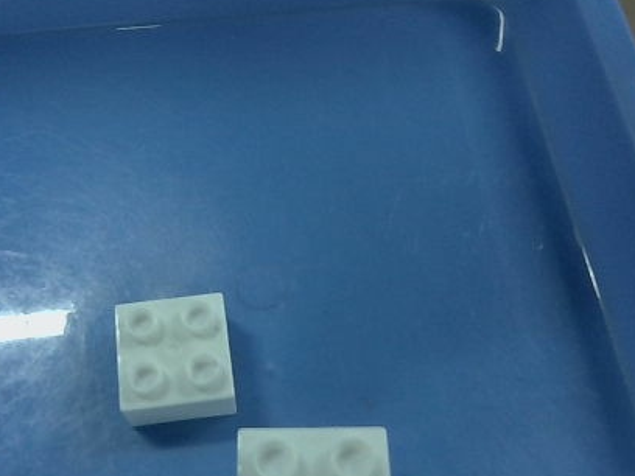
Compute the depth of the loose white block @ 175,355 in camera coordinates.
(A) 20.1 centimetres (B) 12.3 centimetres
A

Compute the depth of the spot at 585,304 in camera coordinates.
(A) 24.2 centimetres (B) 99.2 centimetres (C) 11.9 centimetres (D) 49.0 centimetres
A

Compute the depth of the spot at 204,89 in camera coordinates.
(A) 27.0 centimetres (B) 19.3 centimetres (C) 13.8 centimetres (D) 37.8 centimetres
A

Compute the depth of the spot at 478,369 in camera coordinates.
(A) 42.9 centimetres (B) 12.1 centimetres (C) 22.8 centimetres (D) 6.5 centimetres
C

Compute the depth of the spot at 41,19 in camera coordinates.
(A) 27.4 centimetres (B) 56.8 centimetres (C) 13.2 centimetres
A

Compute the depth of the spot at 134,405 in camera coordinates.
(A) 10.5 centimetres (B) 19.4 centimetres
B

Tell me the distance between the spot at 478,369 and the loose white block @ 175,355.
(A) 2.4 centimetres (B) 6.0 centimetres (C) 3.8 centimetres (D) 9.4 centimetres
D

